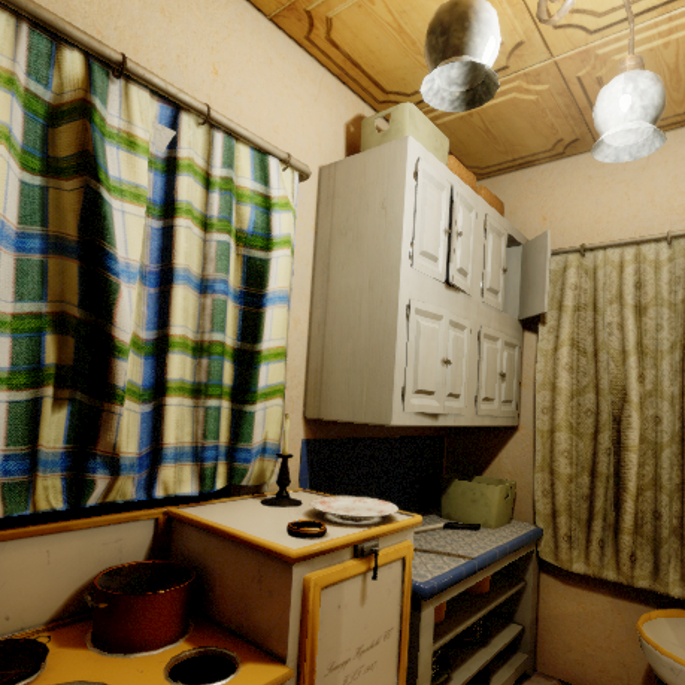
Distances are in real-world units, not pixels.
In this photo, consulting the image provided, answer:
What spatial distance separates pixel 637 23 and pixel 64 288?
222 cm

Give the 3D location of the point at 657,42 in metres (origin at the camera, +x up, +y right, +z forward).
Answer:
(1.17, 1.25, 1.97)

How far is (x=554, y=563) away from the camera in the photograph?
243cm

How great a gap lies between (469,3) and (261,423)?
54.4 inches

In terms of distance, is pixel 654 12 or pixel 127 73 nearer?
pixel 127 73

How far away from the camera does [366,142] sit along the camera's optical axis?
2.22 metres

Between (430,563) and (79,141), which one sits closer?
(79,141)

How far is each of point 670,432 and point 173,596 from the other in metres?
2.29

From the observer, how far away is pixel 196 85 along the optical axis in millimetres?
1758

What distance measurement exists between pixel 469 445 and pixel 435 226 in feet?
5.00

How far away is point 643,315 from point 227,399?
6.63 ft

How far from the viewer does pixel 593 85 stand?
7.35 ft

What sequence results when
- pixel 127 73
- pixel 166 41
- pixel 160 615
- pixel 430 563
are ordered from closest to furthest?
pixel 160 615 → pixel 127 73 → pixel 166 41 → pixel 430 563

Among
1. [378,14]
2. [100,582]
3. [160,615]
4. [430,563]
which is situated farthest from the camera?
[378,14]

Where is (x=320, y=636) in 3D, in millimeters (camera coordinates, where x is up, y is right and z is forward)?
(-777, -59, 1194)

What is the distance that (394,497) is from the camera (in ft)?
8.44

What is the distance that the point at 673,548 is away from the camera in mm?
2107

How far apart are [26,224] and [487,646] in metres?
2.53

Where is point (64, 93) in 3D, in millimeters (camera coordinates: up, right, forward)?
(659, -742, 1373)

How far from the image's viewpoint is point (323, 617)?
1.21 meters

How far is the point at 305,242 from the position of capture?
2.13m

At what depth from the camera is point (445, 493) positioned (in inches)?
103

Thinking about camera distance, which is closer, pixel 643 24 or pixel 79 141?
pixel 79 141
